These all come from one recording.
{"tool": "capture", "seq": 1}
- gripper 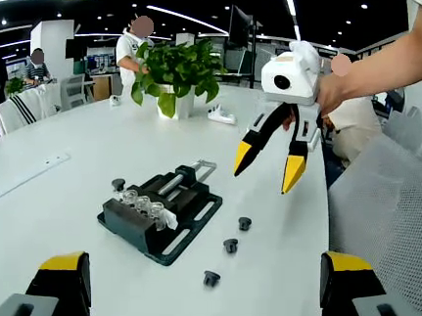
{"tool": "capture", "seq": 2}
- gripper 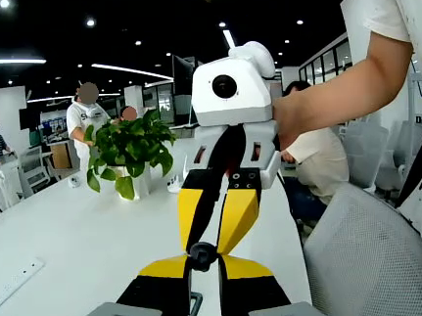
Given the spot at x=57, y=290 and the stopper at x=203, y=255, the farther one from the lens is the spot at x=57, y=290.
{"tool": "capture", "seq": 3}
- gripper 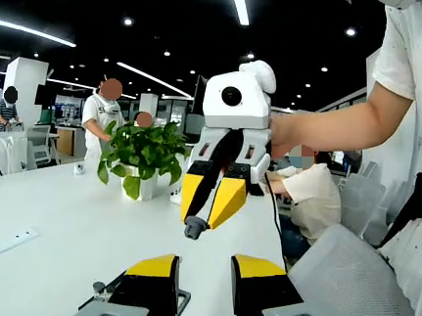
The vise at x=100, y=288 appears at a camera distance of 20.9 cm.
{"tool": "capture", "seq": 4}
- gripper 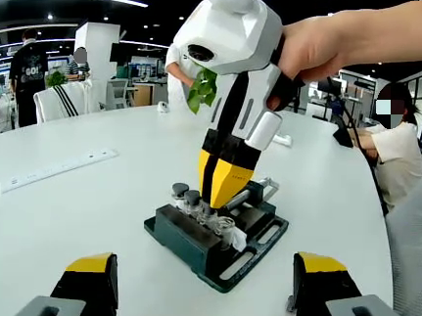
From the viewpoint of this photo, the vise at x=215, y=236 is 18.3 cm away.
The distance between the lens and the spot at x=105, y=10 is 350.3 cm.
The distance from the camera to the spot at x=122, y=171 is 37.9 cm.
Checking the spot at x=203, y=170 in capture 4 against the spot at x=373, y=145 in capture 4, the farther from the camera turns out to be the spot at x=373, y=145 in capture 4.
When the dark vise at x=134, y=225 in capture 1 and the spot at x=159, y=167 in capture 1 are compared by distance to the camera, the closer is the dark vise at x=134, y=225 in capture 1.
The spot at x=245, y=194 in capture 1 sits 35.3 cm from the camera.
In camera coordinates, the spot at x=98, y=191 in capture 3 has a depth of 73.2 cm.
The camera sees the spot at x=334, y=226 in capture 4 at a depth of 27.5 cm.
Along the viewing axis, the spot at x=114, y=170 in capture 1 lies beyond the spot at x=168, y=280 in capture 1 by 20.4 cm.
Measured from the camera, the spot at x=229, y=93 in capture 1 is 138.8 cm away.
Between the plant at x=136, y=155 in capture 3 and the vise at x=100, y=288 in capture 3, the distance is 50.9 cm.
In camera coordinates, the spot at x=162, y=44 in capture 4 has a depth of 550.7 cm.
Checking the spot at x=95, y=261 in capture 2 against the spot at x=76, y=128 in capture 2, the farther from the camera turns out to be the spot at x=76, y=128 in capture 2.
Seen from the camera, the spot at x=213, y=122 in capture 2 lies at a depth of 20.9 cm.
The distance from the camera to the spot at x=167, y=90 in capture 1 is 66.0 cm.
